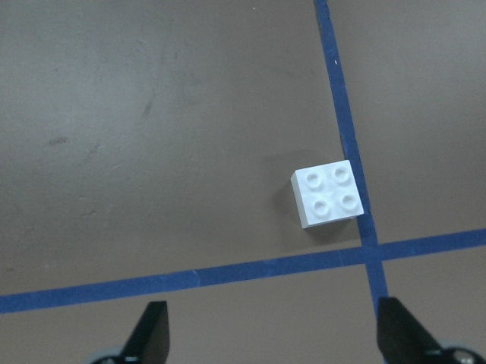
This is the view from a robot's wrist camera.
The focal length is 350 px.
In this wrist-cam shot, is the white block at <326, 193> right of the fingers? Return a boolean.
True
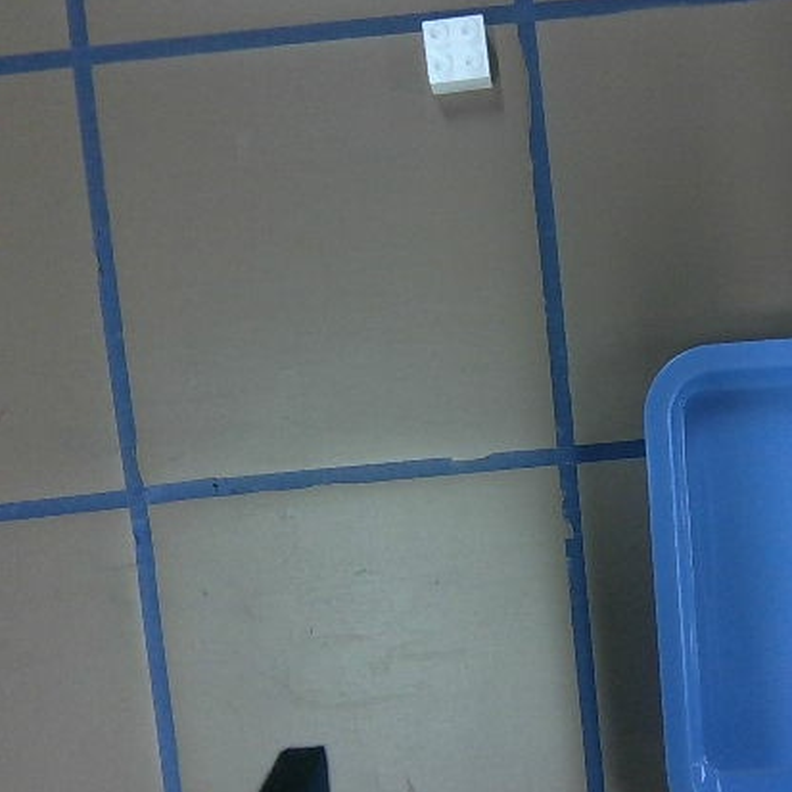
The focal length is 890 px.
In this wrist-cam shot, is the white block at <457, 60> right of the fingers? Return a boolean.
False
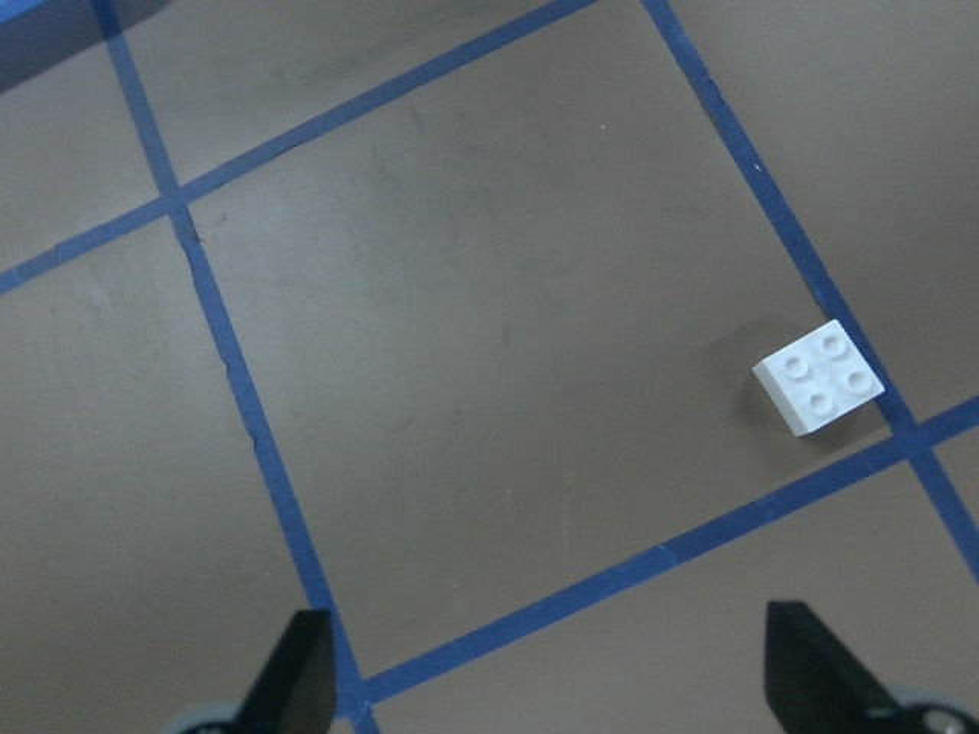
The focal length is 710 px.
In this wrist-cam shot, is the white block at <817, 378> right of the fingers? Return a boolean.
True
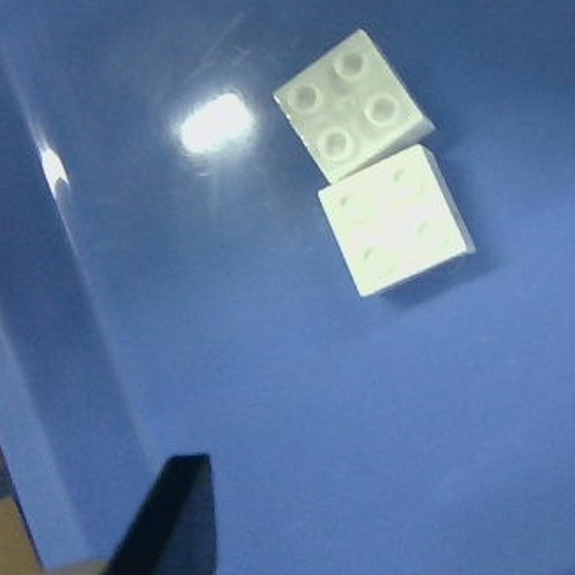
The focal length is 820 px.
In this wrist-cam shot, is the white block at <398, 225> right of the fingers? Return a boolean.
False
